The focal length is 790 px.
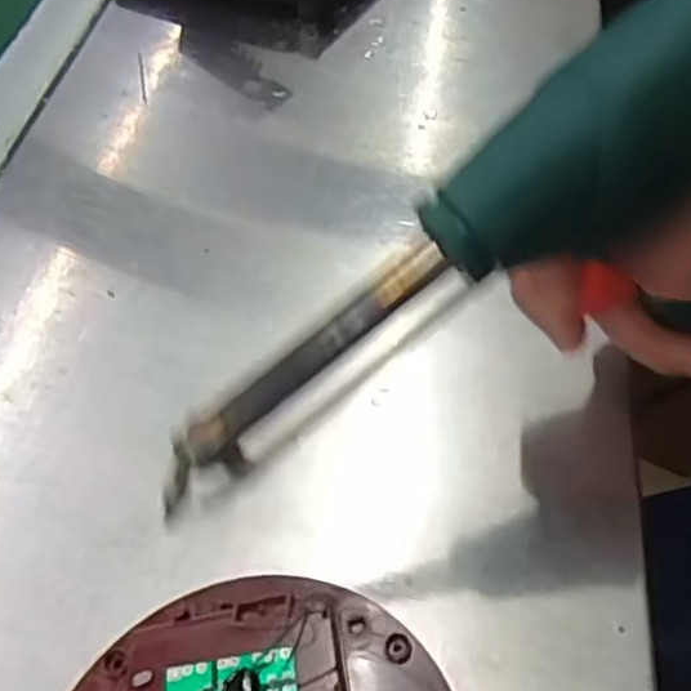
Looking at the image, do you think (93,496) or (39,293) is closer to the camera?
(93,496)

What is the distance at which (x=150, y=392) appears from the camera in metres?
0.315

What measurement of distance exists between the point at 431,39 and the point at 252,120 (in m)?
0.118

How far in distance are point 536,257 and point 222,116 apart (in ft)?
0.885

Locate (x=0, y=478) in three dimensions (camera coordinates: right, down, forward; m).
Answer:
(-0.122, 0.047, 0.298)

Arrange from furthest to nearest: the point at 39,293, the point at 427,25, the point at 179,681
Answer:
the point at 427,25 → the point at 39,293 → the point at 179,681

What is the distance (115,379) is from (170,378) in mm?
22

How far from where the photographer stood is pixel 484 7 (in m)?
0.465

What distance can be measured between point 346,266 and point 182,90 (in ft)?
0.538

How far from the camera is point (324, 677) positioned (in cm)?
22.6

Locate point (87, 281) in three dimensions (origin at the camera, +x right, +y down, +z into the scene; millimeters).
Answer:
(-110, -28, 350)

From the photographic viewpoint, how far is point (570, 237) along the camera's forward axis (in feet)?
0.644

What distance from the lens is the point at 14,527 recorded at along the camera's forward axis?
0.285 meters

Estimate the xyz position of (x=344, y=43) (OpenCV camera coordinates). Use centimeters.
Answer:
(0.0, -17.6, 45.3)

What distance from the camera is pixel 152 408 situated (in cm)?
31.0

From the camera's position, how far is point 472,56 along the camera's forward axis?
43.1 cm

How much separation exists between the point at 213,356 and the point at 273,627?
12.1cm

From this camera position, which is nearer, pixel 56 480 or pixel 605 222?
pixel 605 222

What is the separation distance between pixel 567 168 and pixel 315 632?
14.7cm

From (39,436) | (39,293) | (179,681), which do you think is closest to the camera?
(179,681)

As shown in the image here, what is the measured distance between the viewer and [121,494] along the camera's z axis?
0.946 feet

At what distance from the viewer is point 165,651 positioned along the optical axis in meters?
0.233
